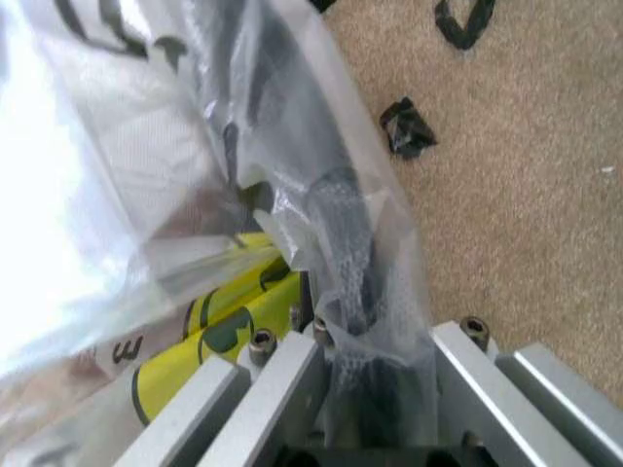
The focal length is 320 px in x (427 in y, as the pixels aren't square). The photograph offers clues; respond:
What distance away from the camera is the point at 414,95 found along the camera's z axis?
0.384 metres

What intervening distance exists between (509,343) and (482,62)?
0.230 metres

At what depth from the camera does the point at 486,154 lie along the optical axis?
341 mm

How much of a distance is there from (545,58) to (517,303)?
191mm

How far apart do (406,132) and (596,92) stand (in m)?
0.177

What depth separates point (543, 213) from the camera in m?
0.311

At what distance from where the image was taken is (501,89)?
1.113 ft

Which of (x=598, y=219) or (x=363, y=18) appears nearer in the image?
(x=598, y=219)

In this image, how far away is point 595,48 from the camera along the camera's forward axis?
0.304 m

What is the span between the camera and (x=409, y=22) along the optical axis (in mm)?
395

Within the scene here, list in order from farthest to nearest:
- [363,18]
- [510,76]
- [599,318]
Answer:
[363,18] → [510,76] → [599,318]

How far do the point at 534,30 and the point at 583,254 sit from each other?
180 millimetres

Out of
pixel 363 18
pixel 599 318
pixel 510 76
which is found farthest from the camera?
pixel 363 18

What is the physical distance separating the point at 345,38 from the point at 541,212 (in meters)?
0.290

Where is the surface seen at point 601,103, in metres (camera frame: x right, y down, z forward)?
(0.278, -0.095, 0.297)

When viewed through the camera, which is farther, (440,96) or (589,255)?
(440,96)

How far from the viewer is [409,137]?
0.377 m

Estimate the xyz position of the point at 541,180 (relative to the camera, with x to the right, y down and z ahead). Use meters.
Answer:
(0.234, -0.042, 0.314)

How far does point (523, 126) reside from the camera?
1.071 feet

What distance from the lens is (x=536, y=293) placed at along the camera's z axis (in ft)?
1.002

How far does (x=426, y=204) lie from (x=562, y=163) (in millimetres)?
129

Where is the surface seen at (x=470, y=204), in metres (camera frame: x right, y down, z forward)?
(0.177, -0.026, 0.344)

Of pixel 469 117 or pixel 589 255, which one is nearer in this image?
pixel 589 255
